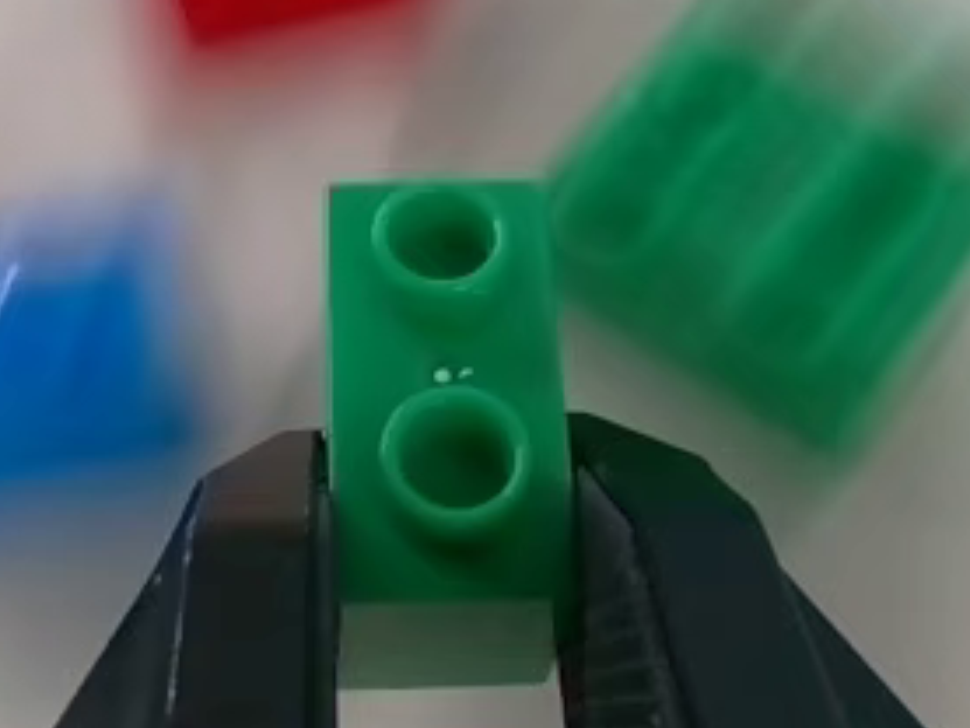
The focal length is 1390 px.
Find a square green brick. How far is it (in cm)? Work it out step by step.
Location: (782, 204)
Edges: (638, 74), (963, 280)
Span in pixels = sqrt((963 - 638)^2 + (280 - 74)^2) = 385 px
Actual span ≈ 3.8 cm
Distance from the camera = focal length * actual span / span in pixels = 1390 * 3.8 / 385 = 13.7 cm
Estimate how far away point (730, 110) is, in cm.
13.6
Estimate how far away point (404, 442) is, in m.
0.089
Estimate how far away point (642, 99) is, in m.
0.140
